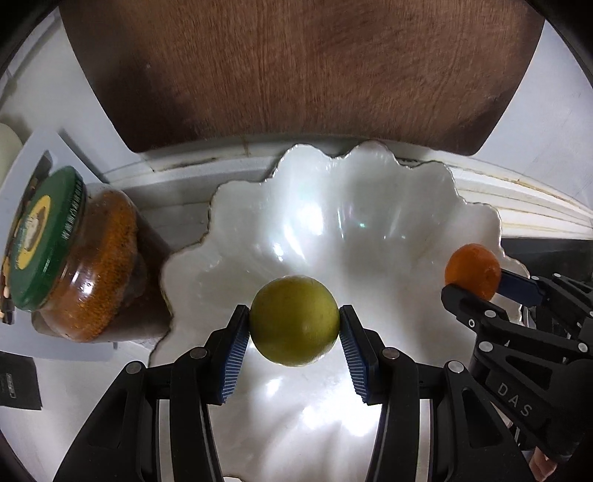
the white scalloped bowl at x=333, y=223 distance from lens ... 18.7 cm.
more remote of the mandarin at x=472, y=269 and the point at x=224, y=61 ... The mandarin at x=472, y=269.
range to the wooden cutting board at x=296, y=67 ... 8.6 cm.
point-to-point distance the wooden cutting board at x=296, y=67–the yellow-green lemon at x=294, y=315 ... 11.9 cm.
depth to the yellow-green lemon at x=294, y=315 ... 9.4 cm.
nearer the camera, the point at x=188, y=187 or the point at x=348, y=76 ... The point at x=348, y=76.
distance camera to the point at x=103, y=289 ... 8.3 cm.
